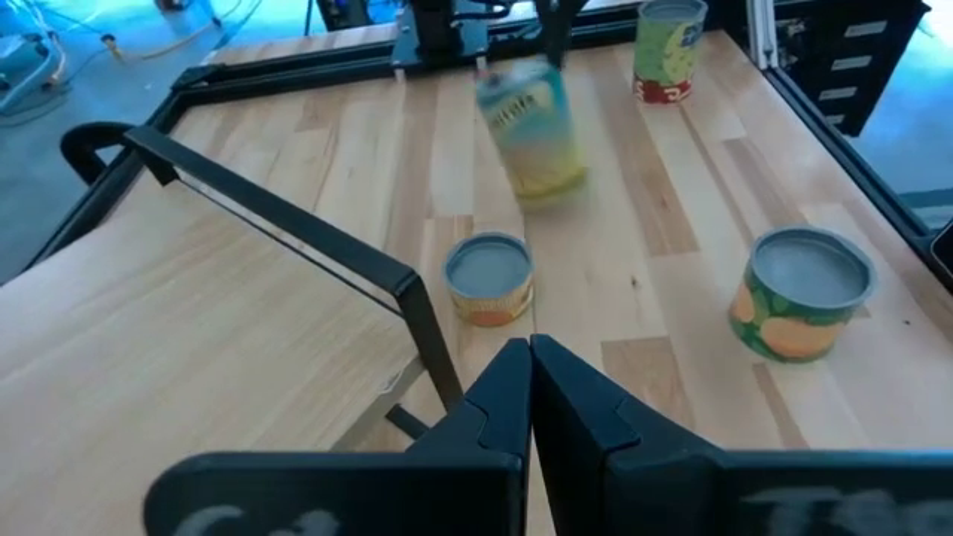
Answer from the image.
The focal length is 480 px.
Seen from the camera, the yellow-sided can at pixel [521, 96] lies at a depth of 34.6 cm.
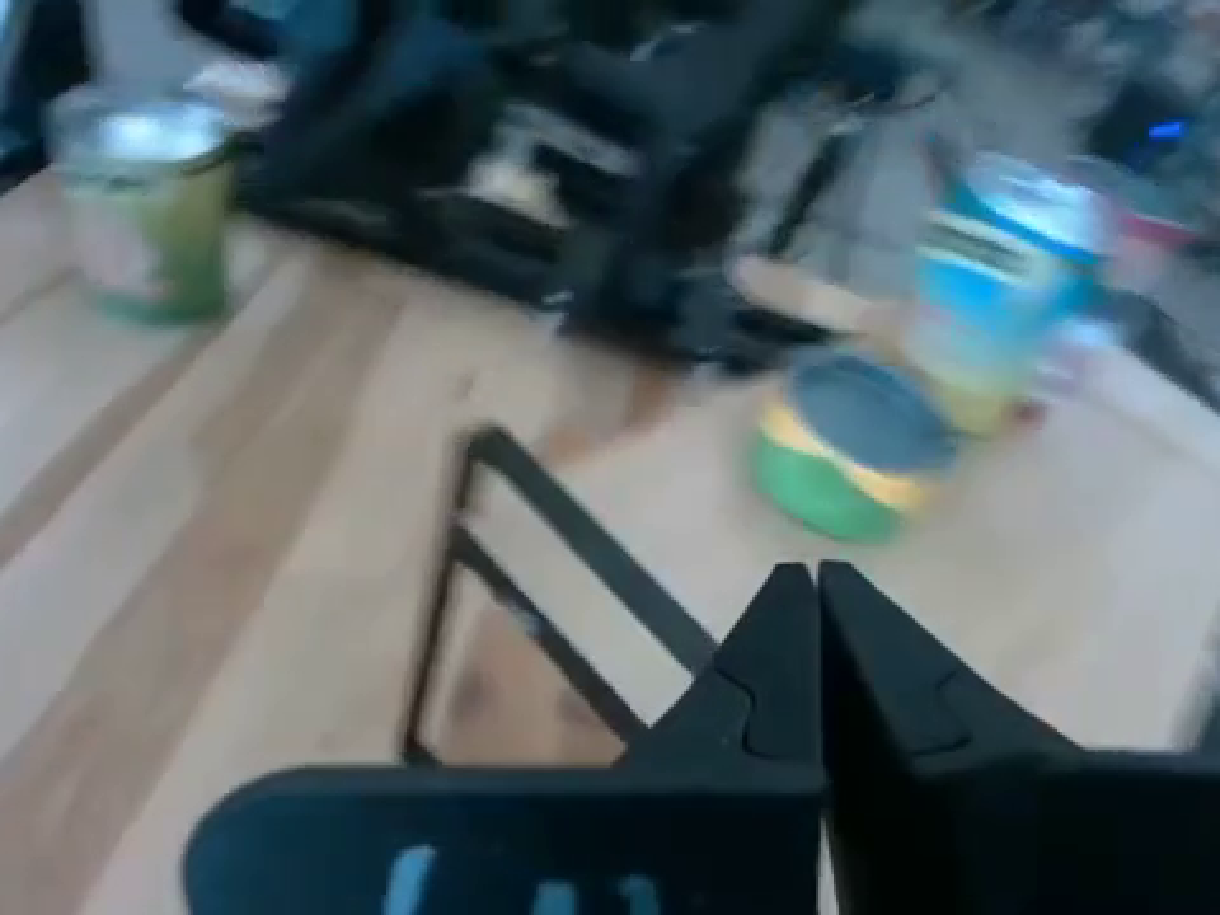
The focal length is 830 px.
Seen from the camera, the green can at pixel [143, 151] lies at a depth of 37.3 cm.
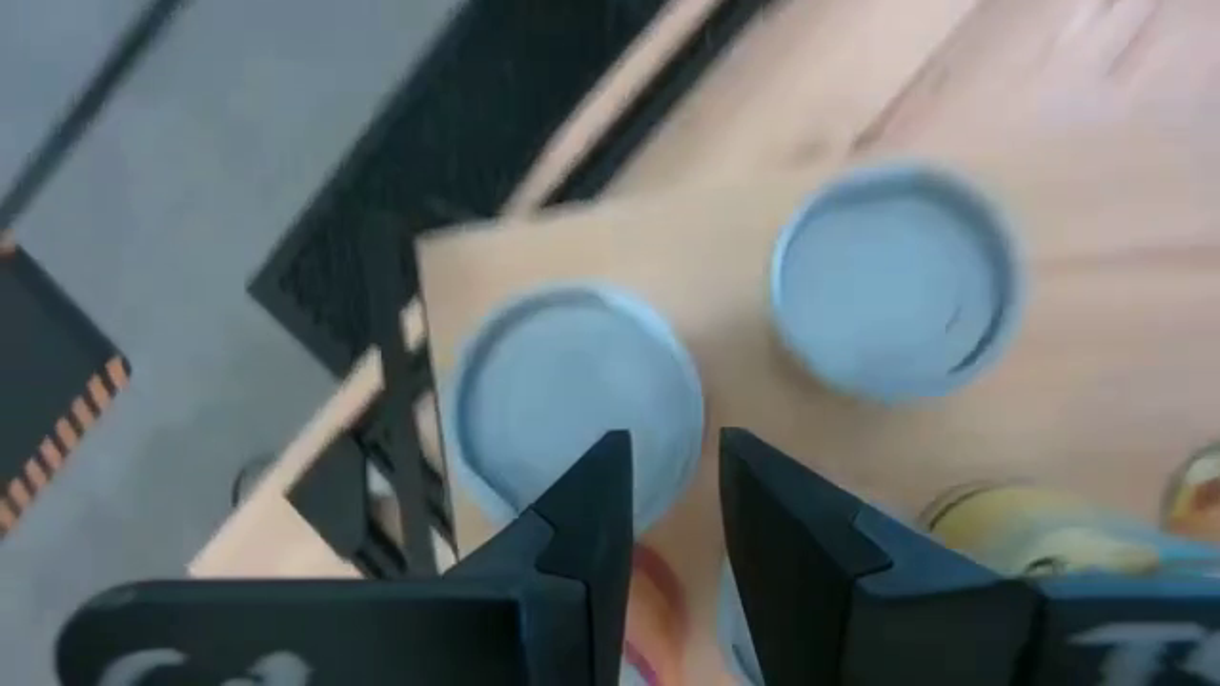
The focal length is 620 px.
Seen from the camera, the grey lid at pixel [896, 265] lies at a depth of 16.5 cm.
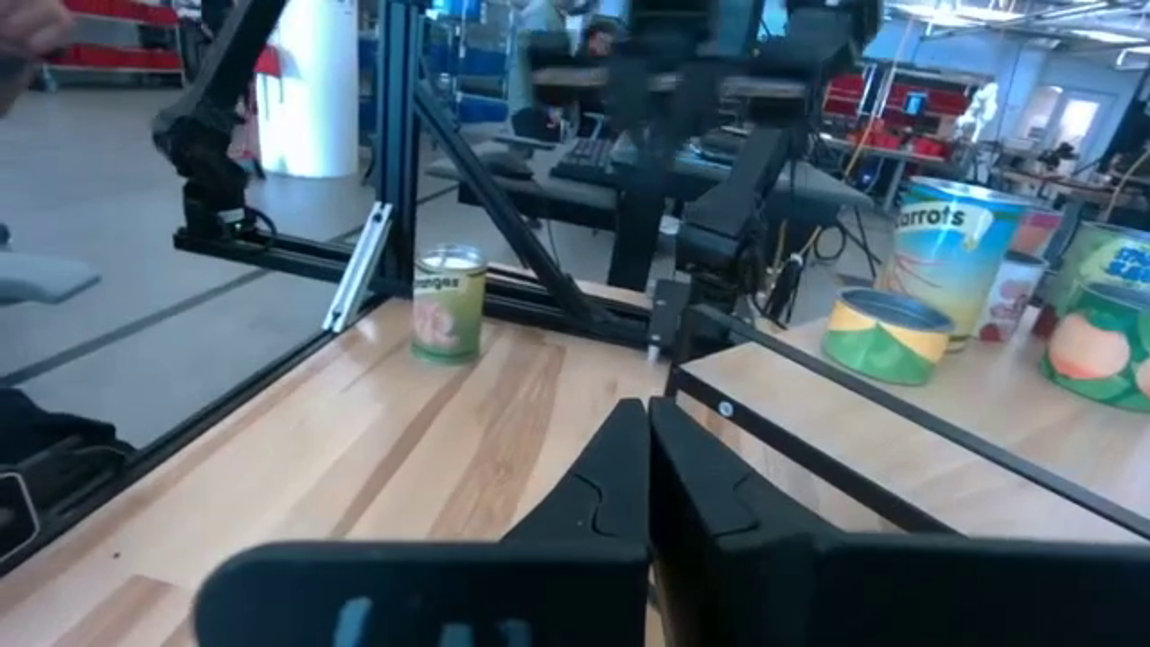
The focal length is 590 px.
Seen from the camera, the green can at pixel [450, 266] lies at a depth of 52.1 cm.
